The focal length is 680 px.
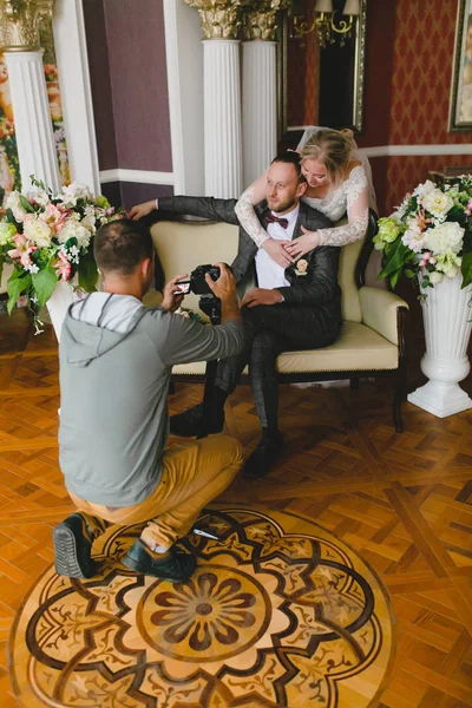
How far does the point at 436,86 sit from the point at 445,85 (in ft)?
0.31

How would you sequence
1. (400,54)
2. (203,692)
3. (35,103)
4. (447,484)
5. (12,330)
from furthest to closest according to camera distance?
(400,54) → (12,330) → (35,103) → (447,484) → (203,692)

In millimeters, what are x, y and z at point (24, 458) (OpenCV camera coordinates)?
(-1048, 517, 3357)

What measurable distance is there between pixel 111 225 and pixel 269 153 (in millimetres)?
2914

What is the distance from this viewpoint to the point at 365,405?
3.84m

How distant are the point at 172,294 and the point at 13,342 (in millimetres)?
2787

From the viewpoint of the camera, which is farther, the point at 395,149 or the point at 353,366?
the point at 395,149

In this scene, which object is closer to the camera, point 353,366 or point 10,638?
point 10,638

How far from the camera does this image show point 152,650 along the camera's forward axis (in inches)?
85.3

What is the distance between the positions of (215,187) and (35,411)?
72.1 inches

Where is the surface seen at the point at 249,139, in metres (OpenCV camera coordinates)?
(0.09, -1.49, 4.71)

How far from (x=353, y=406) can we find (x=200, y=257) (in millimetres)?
1215

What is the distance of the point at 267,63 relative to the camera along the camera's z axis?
14.9ft

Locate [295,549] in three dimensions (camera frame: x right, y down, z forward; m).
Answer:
(0.23, 0.76, 2.63)

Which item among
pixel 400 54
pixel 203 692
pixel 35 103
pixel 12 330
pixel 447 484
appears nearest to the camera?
pixel 203 692

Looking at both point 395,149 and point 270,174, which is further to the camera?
point 395,149

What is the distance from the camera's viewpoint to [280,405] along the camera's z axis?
3.88 metres

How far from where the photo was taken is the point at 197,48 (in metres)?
4.32

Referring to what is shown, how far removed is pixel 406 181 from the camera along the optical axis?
24.2 ft

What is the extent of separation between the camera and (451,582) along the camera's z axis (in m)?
2.43

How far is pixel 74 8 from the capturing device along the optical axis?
4.39 metres

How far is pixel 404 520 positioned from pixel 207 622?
97cm

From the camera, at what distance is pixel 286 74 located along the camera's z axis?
6.12 meters
